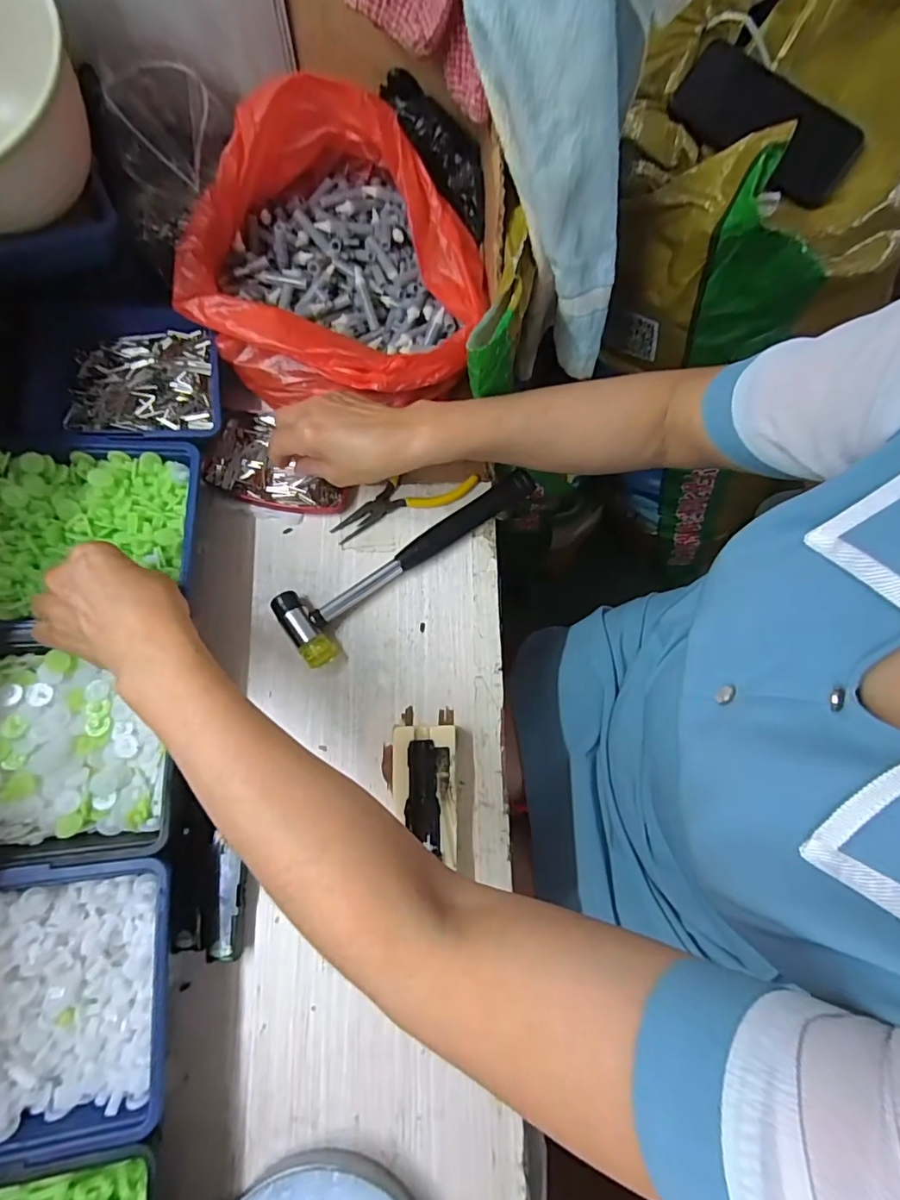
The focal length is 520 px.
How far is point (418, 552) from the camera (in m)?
0.414
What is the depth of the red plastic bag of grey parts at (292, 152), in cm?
41.6
